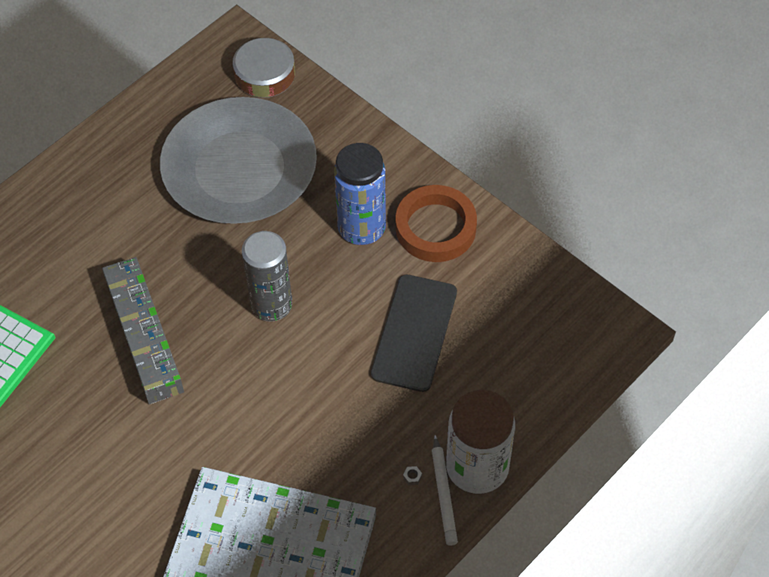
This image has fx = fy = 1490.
what depth is the phone seen at (414, 333) at
Round it.
Answer:
About 1.9 m
depth of the box seen at (143, 330)
Round it.
Answer:
About 1.8 m
what is distance of the marker seen at (444, 493) to the camera
Round it.
Answer:
About 1.7 m
what depth is the surface at (188, 142) at
Round it.
Answer:
About 2.0 m
What is the depth value of the surface at (55, 343)? Round it.
Answer:
About 1.9 m
